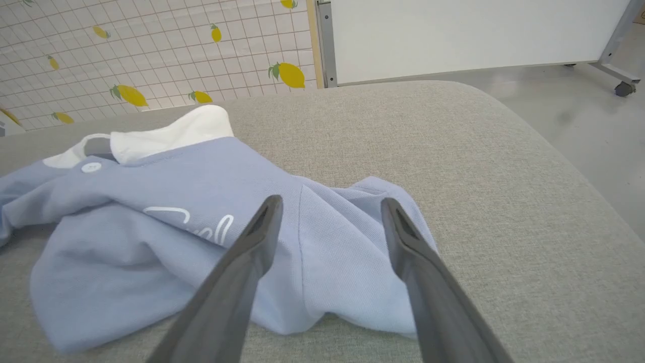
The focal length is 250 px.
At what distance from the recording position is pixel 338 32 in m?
0.93

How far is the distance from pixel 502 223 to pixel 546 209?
0.04m

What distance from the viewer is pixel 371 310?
5.31 inches

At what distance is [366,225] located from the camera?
0.576 feet

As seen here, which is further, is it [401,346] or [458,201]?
[458,201]

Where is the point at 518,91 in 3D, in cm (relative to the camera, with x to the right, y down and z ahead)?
(81.0, -37.3, 101.8)

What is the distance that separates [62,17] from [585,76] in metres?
1.96

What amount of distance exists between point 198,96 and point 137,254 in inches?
34.95

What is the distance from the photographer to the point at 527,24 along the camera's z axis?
2.977ft

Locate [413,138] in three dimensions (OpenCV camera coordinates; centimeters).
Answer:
(10.0, -4.6, 27.8)

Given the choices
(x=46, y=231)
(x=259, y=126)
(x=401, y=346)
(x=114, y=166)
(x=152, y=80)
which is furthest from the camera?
(x=152, y=80)

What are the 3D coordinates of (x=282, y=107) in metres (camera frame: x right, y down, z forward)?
(-0.060, -0.105, 0.361)

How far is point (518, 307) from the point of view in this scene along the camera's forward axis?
0.497ft

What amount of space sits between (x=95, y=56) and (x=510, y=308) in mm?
1181

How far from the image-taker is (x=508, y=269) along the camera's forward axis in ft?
0.55

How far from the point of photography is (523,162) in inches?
9.69

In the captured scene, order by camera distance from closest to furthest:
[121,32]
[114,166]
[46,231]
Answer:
[114,166] → [46,231] → [121,32]

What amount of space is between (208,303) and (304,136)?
0.805 ft

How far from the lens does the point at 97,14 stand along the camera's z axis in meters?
0.70

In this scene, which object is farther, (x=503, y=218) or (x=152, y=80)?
(x=152, y=80)

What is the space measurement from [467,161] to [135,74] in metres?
1.04

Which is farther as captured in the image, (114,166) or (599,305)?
(114,166)

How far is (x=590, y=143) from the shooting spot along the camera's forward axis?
0.76 meters
